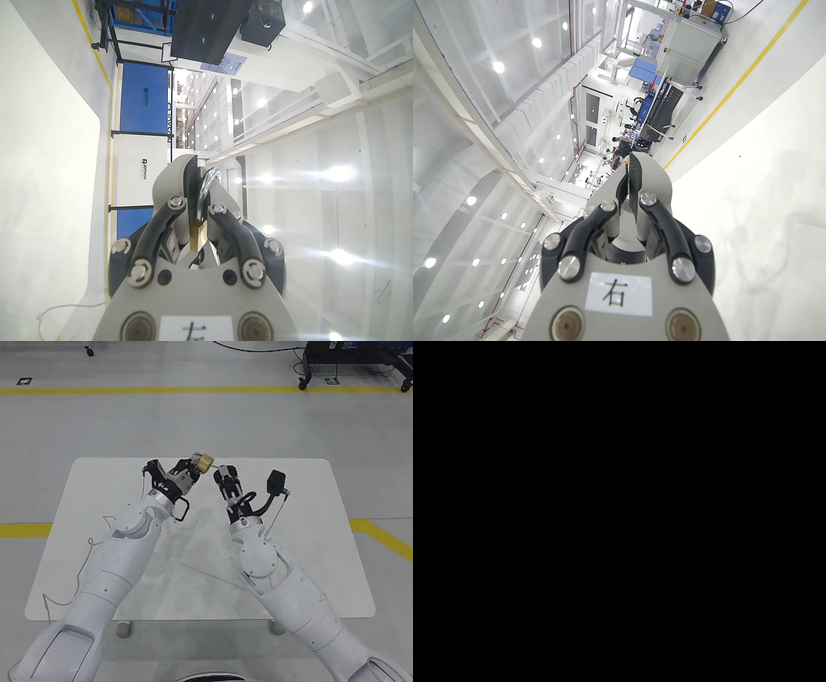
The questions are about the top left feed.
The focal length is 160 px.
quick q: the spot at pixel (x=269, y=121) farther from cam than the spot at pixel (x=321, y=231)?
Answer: Yes.
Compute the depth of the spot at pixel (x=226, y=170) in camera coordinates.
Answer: Looks like 27.2 ft.
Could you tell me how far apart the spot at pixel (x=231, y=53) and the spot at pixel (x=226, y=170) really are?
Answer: About 20.0 ft, straight-line.
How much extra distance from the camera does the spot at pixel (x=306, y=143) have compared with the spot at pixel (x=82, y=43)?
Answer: It's 11.1 ft farther away.
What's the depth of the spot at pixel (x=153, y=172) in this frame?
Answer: Its depth is about 9.7 ft.
